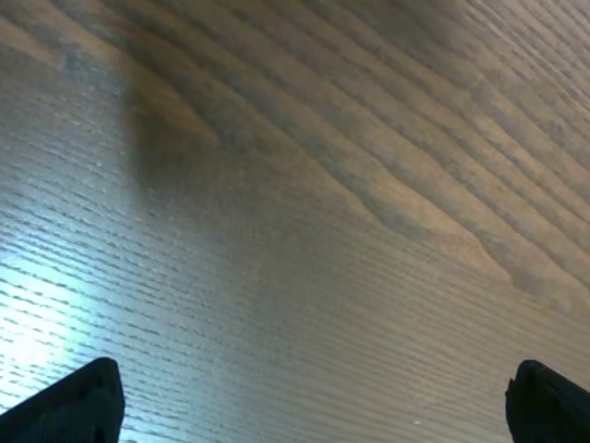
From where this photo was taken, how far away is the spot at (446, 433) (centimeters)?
About 25.2 cm

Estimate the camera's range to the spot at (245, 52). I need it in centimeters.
About 18.7 cm

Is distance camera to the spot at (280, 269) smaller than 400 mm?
Yes

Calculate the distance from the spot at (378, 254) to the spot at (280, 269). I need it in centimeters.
About 4.6 cm

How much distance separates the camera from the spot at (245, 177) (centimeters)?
About 19.6 cm

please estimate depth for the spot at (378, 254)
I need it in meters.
About 0.220 m

